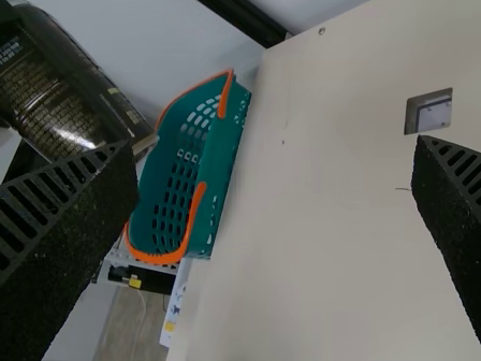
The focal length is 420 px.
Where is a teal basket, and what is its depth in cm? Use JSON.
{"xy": [178, 157], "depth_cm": 96.1}
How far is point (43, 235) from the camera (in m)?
0.076
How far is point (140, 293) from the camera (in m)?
2.524
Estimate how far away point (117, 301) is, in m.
2.722
